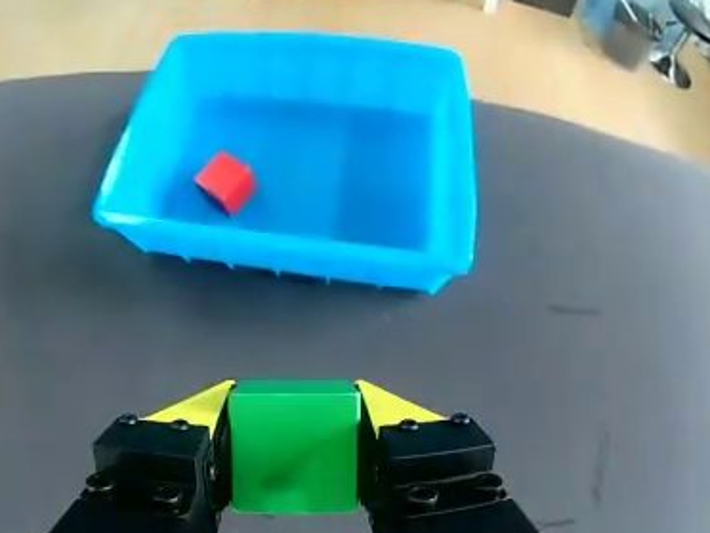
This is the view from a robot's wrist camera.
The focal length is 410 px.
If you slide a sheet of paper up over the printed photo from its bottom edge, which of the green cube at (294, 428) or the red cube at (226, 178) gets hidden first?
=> the green cube
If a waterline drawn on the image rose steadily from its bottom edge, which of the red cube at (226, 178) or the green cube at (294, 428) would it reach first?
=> the green cube
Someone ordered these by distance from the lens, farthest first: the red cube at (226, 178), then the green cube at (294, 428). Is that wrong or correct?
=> correct
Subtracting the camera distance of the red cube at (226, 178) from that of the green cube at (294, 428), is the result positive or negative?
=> negative
